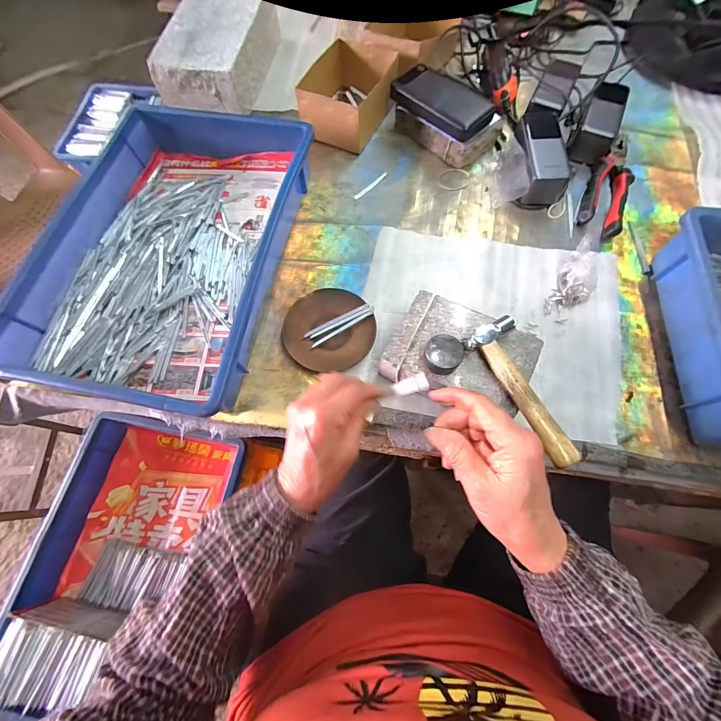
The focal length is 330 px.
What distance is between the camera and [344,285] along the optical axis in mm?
454

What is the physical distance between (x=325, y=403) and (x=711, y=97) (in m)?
0.91

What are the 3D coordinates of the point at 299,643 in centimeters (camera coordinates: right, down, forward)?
(-5.8, 26.8, 31.0)

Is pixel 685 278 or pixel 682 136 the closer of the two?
pixel 685 278

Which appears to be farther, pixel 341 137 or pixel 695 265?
pixel 341 137

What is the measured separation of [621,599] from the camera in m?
0.22

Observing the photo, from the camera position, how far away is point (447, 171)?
52.5cm

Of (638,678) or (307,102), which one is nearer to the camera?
(638,678)

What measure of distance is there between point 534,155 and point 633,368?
1.072 ft

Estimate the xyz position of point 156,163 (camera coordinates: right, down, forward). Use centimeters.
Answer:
(-32.8, -31.7, 52.5)

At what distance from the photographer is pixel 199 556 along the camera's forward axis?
0.847ft

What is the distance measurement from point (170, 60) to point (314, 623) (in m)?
0.78

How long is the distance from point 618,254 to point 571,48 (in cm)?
49.3

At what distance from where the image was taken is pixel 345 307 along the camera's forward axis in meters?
0.43

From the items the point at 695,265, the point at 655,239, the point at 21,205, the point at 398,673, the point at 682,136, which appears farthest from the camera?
the point at 21,205

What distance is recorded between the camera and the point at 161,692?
227mm

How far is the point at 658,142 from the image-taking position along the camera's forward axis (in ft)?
1.82

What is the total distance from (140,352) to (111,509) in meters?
0.39

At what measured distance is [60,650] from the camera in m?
0.49

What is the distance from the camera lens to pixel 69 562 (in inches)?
22.67

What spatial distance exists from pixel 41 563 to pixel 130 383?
0.39 m

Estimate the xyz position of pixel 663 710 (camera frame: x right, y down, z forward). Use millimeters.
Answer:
(192, 221, 207)

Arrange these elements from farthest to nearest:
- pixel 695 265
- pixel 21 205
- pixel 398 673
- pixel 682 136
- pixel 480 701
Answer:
pixel 21 205 → pixel 682 136 → pixel 695 265 → pixel 398 673 → pixel 480 701
